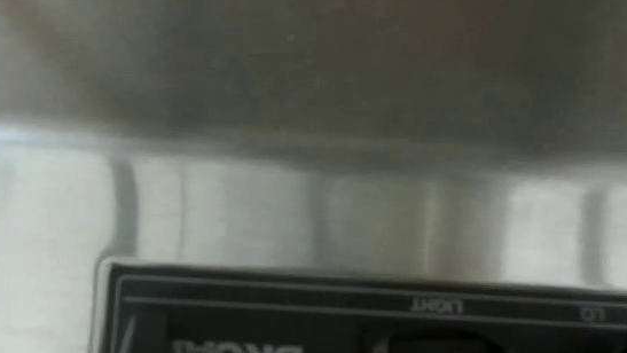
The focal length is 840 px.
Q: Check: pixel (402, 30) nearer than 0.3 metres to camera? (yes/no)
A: yes
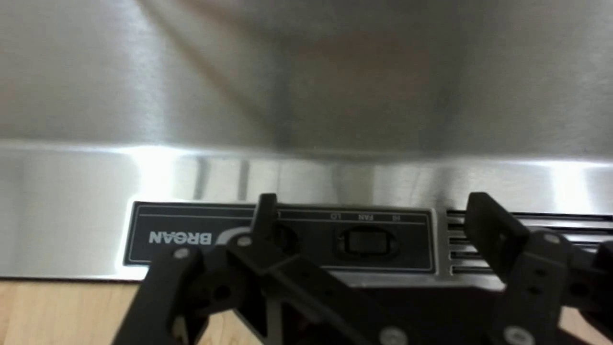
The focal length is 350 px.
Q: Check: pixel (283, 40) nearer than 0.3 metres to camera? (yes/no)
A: yes
